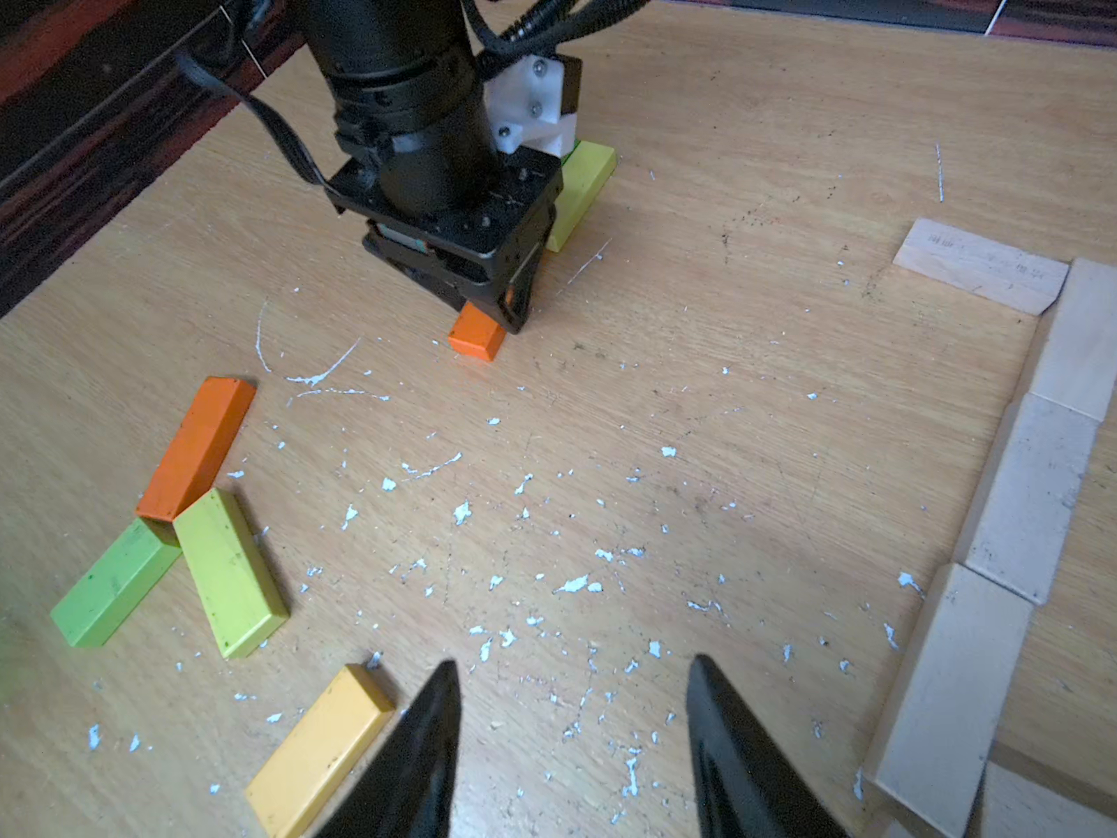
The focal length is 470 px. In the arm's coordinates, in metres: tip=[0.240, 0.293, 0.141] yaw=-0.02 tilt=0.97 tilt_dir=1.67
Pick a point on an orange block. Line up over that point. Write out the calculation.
Orange block: pixel (193, 458)
Going straight down, the gripper lands at: (613, 687)
Error right in the image ≈ -0.248 m
Error up in the image ≈ 0.113 m
Image right, in the arm's axes = (cos(yaw), sin(yaw)) = (cos(-0.02), sin(-0.02)) = (1.000, -0.020)
Image up, in the arm's axes = (-sin(yaw), cos(yaw)) = (0.020, 1.000)
Move = error right * image right + error up * image up = -0.248 * (1.000, -0.020) + 0.113 * (0.020, 1.000) = (-0.246, 0.118) m
New position = tip + move = (0.240, 0.293) + (-0.246, 0.118) = (-0.006, 0.411) m
Distance to move = sqrt((-0.246)^2 + 0.118^2) = 0.273 m
Already lined up (within 0.02 m)? 0.273 >= 0.02, so no
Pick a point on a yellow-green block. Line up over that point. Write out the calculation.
Yellow-green block: pixel (240, 595)
Going straight down, the gripper lands at: (613, 687)
Error right in the image ≈ -0.190 m
Error up in the image ≈ 0.038 m
Image right, in the arm's axes = (cos(yaw), sin(yaw)) = (cos(-0.02), sin(-0.02)) = (1.000, -0.020)
Image up, in the arm's axes = (-sin(yaw), cos(yaw)) = (0.020, 1.000)
Move = error right * image right + error up * image up = -0.190 * (1.000, -0.020) + 0.038 * (0.020, 1.000) = (-0.189, 0.042) m
New position = tip + move = (0.240, 0.293) + (-0.189, 0.042) = (0.051, 0.335) m
Distance to move = sqrt((-0.189)^2 + 0.042^2) = 0.194 m
Already lined up (within 0.02 m)? 0.194 >= 0.02, so no
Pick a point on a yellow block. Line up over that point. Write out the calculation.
Yellow block: pixel (314, 758)
Going straight down, the gripper lands at: (613, 687)
Error right in the image ≈ -0.131 m
Error up in the image ≈ -0.027 m
Image right, in the arm's axes = (cos(yaw), sin(yaw)) = (cos(-0.02), sin(-0.02)) = (1.000, -0.020)
Image up, in the arm's axes = (-sin(yaw), cos(yaw)) = (0.020, 1.000)
Move = error right * image right + error up * image up = -0.131 * (1.000, -0.020) + (-0.027) * (0.020, 1.000) = (-0.132, -0.024) m
New position = tip + move = (0.240, 0.293) + (-0.132, -0.024) = (0.108, 0.269) m
Distance to move = sqrt((-0.132)^2 + (-0.024)^2) = 0.134 m
Already lined up (within 0.02 m)? 0.134 >= 0.02, so no
